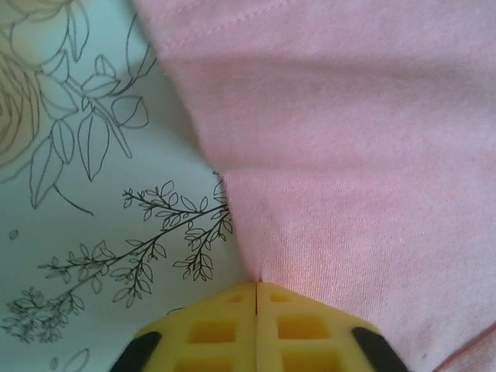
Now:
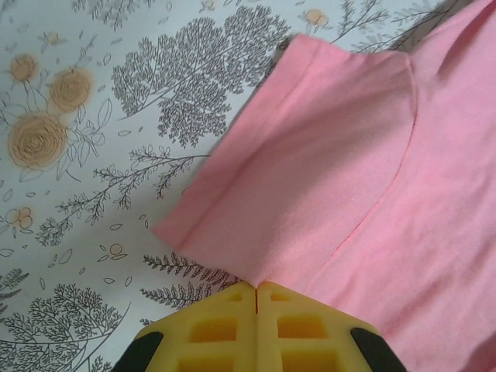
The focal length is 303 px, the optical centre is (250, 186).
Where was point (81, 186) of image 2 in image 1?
[97, 226]
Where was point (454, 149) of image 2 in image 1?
out of view
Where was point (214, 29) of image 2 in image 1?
out of view
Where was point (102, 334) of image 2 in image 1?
out of view
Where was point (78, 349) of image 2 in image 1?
out of view
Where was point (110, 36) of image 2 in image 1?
out of view
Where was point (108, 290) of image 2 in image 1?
out of view
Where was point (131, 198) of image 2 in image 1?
[213, 258]
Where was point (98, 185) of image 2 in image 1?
[136, 227]
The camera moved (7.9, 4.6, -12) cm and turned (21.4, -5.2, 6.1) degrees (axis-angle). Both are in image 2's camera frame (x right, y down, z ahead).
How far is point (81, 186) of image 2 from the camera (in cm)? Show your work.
Match in image 1: (97, 226)
Lens distortion: small
Without the rotation = (97, 226) rotated by (-21.4, 5.2, -6.1) degrees = (124, 366)
Shift in y = 366 - 186 = 180 px
Pixels from centre = 366 - 186 = 180 px
Depth = (focal length * move down - pixels from centre * move ahead) / shift = (303 * 4.6 - 180 * (-12)) / 180 = (1393.8 - (-2160)) / 180 = 3553.8 / 180 = 19.7 cm
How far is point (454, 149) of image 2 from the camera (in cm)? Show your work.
Match in image 1: out of view, so can't triangulate
Depth by eye: about 19.2 cm
